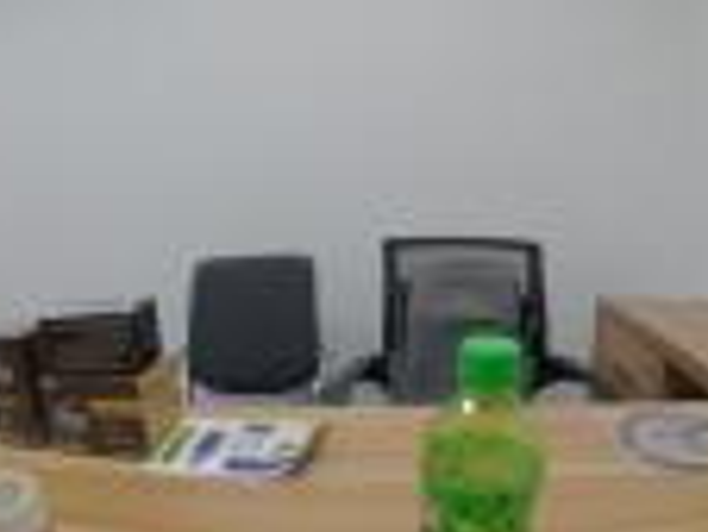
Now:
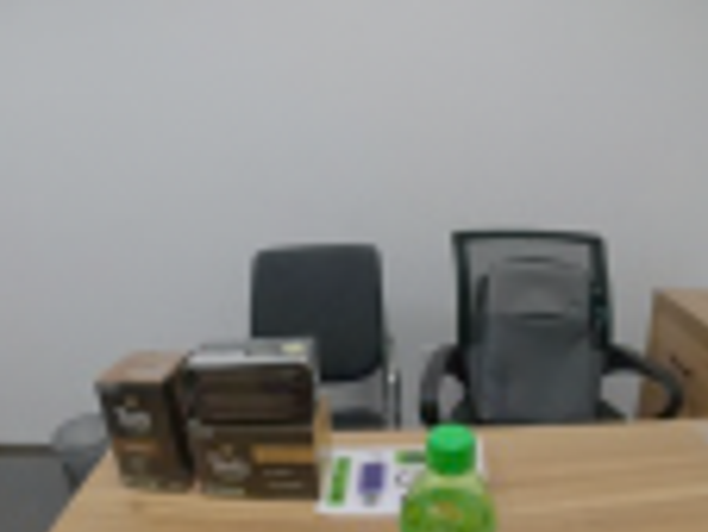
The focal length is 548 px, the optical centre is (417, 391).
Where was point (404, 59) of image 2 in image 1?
[349, 74]
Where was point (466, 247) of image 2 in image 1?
[396, 253]
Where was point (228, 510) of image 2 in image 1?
[71, 464]
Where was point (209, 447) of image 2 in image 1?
[56, 400]
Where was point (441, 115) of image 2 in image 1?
[385, 129]
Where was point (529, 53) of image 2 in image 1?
[475, 65]
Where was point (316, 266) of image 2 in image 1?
[252, 275]
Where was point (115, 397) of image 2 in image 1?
out of view
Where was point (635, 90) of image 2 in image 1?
[585, 101]
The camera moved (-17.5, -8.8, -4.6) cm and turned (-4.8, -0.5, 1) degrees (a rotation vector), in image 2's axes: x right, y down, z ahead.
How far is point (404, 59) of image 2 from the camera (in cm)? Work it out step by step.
Same point in image 1: (349, 74)
Lens distortion: too large to triangulate
Depth by eye ≈ 145.2 cm
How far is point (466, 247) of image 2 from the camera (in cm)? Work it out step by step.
Same point in image 1: (396, 253)
Lens distortion: small
Corrected for the turn = (396, 253) rotated by (4.8, 0.5, -1) degrees = (397, 203)
Disparity in x = 397 − 466 = -69 px
Pixels from centre = 397 − 417 = -20 px
Depth = (focal length × move right − pixels from centre × move ahead) ÷ disparity = (548 × (-17.5) − (-20) × (-4.6)) ÷ (-69) = (-9590 − 92) ÷ (-69) = -9682 ÷ (-69) = 140.3 cm
